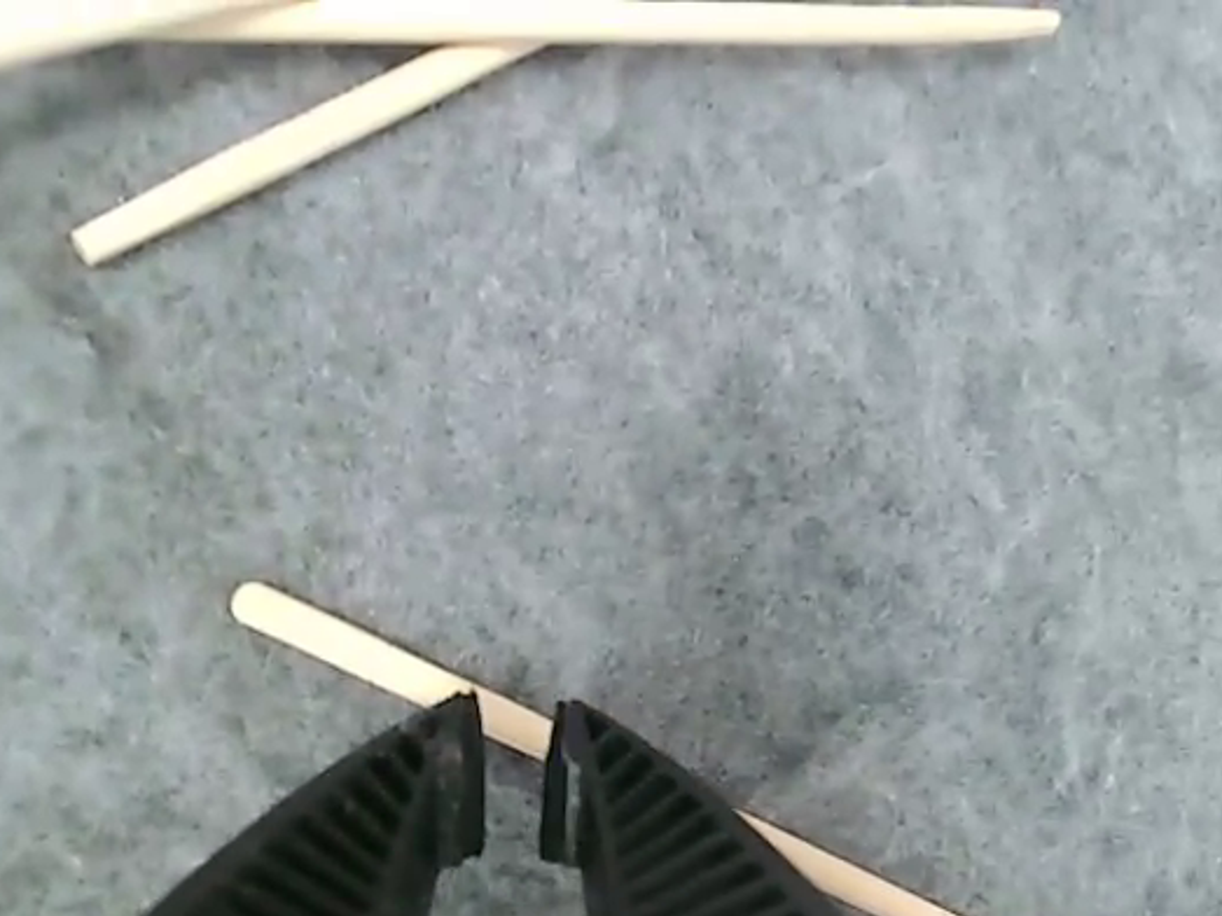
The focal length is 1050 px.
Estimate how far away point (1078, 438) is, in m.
0.19
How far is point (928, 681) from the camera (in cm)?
17.5
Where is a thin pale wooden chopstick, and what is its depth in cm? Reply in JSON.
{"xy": [272, 613], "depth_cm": 13.6}
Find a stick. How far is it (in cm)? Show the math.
Pixel: (396, 94)
Opposite edges: (78, 249), (497, 47)
Size in the image = sqrt((497 - 78)**2 + (249 - 47)**2) = 465 px
True size ~ 6.5 cm
Depth = focal length * true size / size in the image = 1050 * 6.5 / 465 = 14.7 cm
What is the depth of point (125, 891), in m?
0.13
